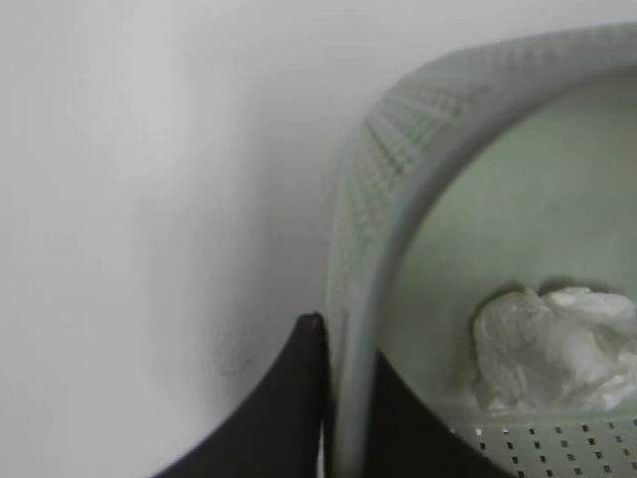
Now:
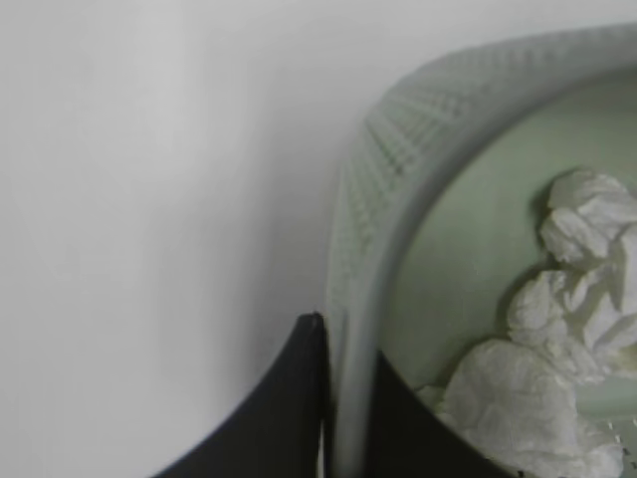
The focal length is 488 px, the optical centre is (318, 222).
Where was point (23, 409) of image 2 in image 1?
out of view
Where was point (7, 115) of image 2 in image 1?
out of view
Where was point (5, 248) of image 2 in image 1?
out of view
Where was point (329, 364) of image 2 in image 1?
on the gripper
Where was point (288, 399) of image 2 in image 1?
on the gripper
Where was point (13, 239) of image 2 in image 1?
out of view
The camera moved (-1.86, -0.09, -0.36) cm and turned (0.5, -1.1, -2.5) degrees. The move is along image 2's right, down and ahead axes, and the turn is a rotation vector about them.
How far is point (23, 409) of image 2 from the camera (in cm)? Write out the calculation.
In image 1: out of view, so can't triangulate
Estimated depth ~ 22.3 cm
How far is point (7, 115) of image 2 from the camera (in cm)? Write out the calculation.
In image 1: out of view, so can't triangulate
Estimated depth ~ 19.1 cm
